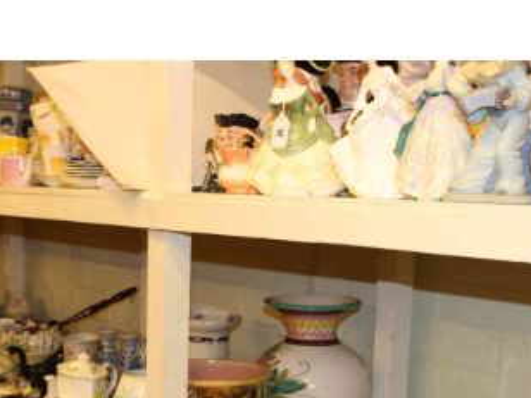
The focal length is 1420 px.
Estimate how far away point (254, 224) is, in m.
2.223
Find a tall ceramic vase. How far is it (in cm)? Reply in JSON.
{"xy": [316, 381], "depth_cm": 273.5}
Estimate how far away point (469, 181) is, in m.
2.033
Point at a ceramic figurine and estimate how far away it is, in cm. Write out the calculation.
Position in the image: (433, 133)
Edges: (424, 199), (442, 62)
Size in the image = √((442 − 424)² + (199 − 62)²) = 138 px
Actual size ≈ 20.1 cm
Depth = focal length × actual size ÷ size in the image = 1420 × 20.1 ÷ 138 = 206.8 cm
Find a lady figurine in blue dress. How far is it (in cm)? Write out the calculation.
Position in the image: (499, 126)
Edges: (493, 190), (504, 61)
Size in the image = √((504 − 493)² + (190 − 61)²) = 129 px
Actual size ≈ 18.5 cm
Depth = focal length × actual size ÷ size in the image = 1420 × 18.5 ÷ 129 = 203.6 cm
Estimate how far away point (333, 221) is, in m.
2.090
